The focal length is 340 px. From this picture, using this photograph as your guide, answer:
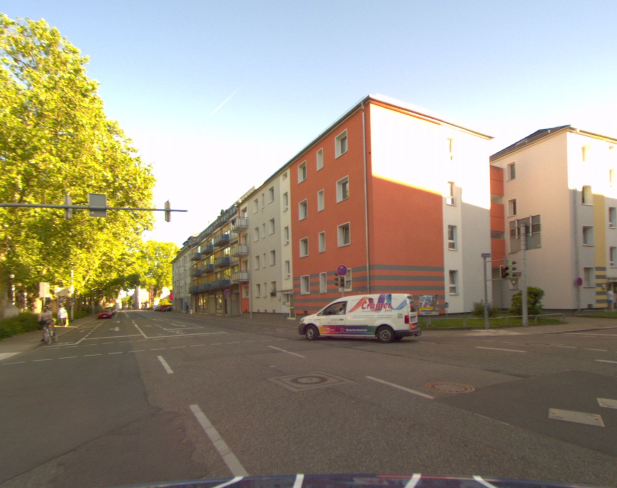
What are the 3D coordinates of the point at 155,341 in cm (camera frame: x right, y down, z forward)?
(-725, 454, 1547)

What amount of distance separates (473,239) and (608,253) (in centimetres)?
1029

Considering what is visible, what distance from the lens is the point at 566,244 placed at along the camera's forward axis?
23300 millimetres

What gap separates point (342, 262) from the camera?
2122 cm

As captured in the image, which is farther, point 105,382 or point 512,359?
point 512,359

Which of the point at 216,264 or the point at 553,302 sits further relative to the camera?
the point at 216,264

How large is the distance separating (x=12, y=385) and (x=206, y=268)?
43.2m

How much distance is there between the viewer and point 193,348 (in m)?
12.4

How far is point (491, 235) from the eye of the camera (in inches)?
1113

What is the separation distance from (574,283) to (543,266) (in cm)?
223

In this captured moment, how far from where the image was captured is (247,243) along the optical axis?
38.2m

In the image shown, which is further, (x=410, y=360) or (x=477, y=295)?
(x=477, y=295)

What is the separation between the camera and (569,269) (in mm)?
22890

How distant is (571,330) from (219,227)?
1586 inches

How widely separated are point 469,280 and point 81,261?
3472cm

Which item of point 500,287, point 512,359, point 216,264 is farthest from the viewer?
point 216,264

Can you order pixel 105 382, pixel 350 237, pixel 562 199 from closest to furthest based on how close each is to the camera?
pixel 105 382 → pixel 350 237 → pixel 562 199

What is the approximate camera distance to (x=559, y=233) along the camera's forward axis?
78.1 ft

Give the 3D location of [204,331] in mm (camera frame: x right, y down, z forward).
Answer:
(-6456, 5365, 20518)

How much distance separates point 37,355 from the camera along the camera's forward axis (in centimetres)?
1246

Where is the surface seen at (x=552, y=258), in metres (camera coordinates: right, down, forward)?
(16.47, 1.10, 23.97)

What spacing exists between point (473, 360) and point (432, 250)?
12605 millimetres

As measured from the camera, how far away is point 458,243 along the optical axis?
2197 cm
